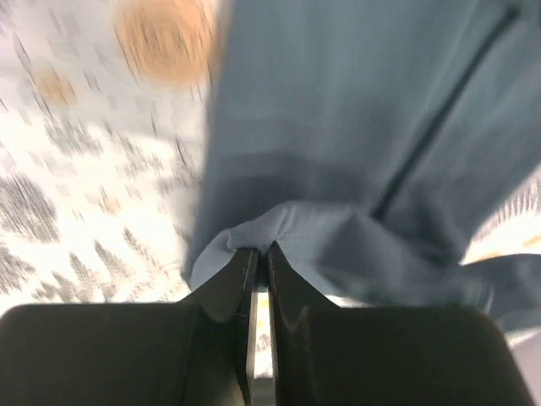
From the viewpoint of this photo, the surface at (x=244, y=142) is 16.8 cm away.
Between the surface at (x=137, y=269) and the surface at (x=221, y=135), the one that lies farther from the camera is the surface at (x=137, y=269).
Looking at the surface at (x=226, y=266) and the surface at (x=474, y=191), the one further back is the surface at (x=474, y=191).
